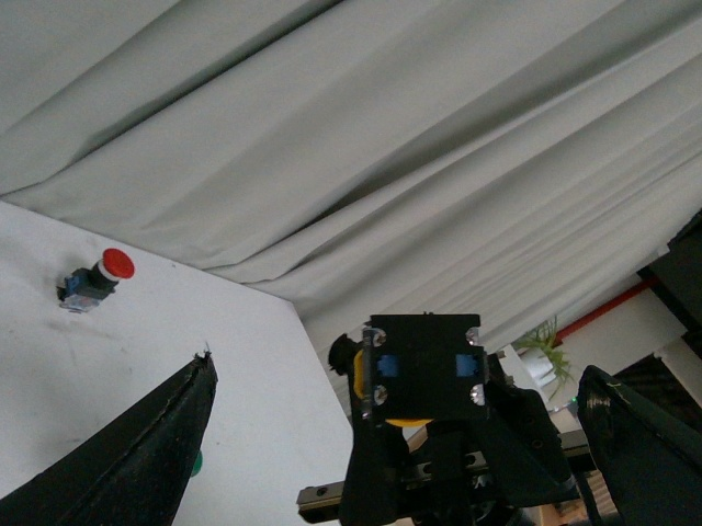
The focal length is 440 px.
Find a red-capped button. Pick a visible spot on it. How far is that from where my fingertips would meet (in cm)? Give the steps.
Where the fingertips would meet: at (389, 361), depth ~ 10.2 cm
Red-capped button: at (117, 263), depth ~ 45.2 cm
Ahead = object depth - fingertip depth = 45.2 - 10.2 = 35.0 cm
Right of the fingertips ~ -25.1 cm
Down from the fingertips ~ -2.7 cm
Distance = sqrt(ahead**2 + right**2 + down**2) = sqrt(35.0**2 + (-25.1)**2 + (-2.7)**2) = 43.2 cm
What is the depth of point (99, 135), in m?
0.427
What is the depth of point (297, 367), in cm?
88.7
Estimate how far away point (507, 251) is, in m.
1.144
